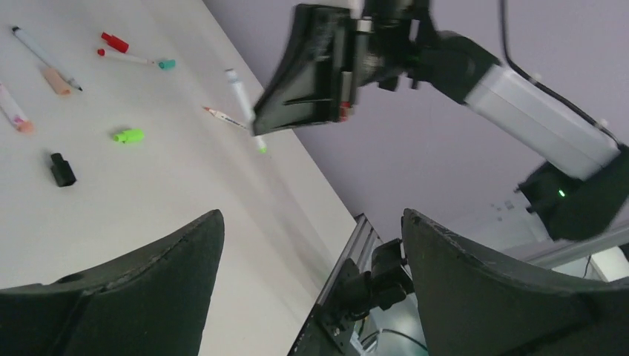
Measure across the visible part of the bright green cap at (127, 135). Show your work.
Actual span ≈ 3.6 cm
Opposite edges: (113, 138), (143, 133)
Apparent span = sqrt((143 - 113)^2 + (138 - 133)^2) = 30 px
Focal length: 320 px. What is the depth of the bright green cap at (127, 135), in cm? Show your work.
Distance = focal length * actual span / apparent span = 320 * 3.6 / 30 = 38.4 cm
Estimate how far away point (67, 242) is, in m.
0.288
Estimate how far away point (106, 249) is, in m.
0.310
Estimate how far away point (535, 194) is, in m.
0.414
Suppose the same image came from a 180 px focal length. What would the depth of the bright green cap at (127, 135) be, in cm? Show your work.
Distance = focal length * actual span / apparent span = 180 * 3.6 / 30 = 21.6 cm
